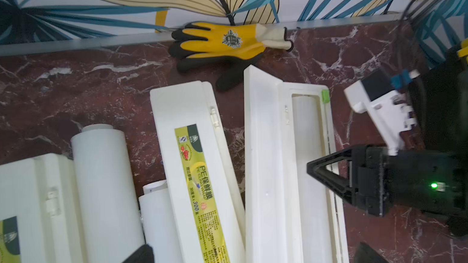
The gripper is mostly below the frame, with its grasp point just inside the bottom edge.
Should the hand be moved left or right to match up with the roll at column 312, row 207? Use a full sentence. In this image, the roll at column 312, row 207 sits on the gripper's right.
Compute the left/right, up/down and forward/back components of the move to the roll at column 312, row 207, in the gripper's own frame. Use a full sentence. Measured from the fingertips in the gripper's own frame, the roll at column 312, row 207 lies 90 mm to the right, 139 mm down and 167 mm forward.
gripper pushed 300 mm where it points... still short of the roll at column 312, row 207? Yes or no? no
